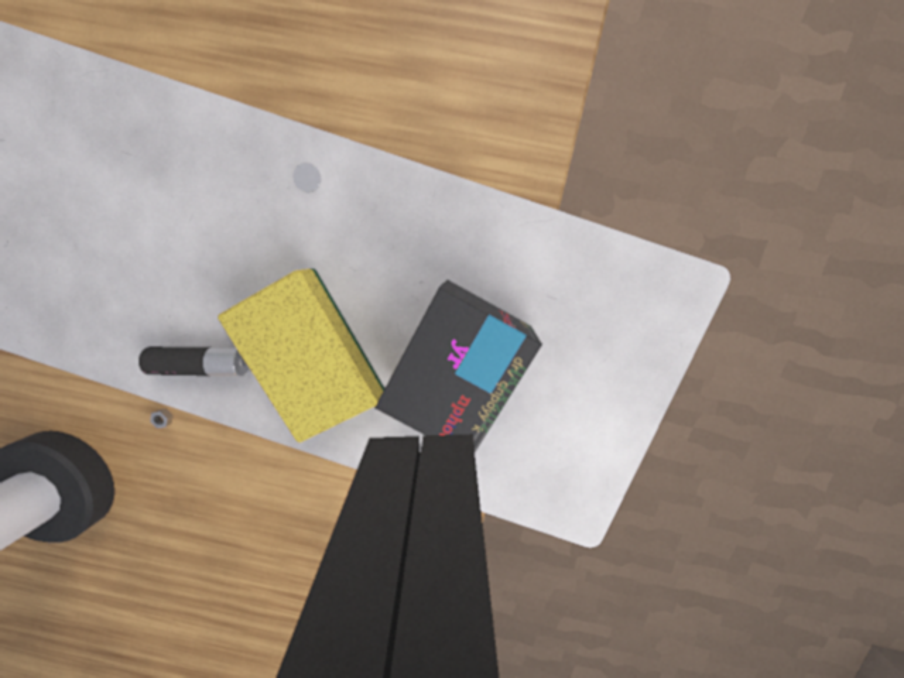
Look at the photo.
How far are the pincers' tips from the nut?
=> The gap from the gripper tips to the nut is around 303 mm.
Which of the box near (x=459, y=366) and the coin is closer to the fingertips of the robot arm?
=> If you compare the box near (x=459, y=366) and the coin, the one nearest the gripper jaws is the box.
Which way should you move, and how far in each direction, so you point directly at the spot at (x=610, y=242)?
=> Depth aside, aligning with the spot at (x=610, y=242) needs a move of 112 mm right and 55 mm up.
